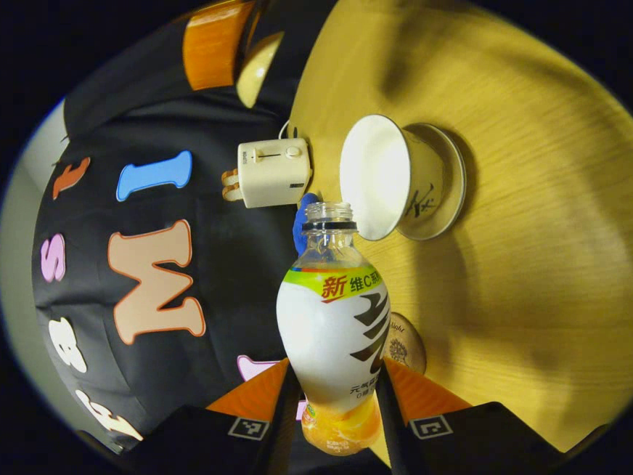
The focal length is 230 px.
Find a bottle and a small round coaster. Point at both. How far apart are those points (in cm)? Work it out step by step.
Bottle: pixel (333, 298), depth ≈ 9.4 cm
Small round coaster: pixel (436, 222), depth ≈ 15.5 cm
Gap across the image ≈ 9.0 cm
Depth gap = 15.5 - 9.4 = 6.1 cm
Distance = √(gap across the image² + depth gap²) = √(9.0² + 6.1²) = 10.9 cm
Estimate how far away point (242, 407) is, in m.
0.075
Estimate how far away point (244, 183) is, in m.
0.408
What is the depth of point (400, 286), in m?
0.234
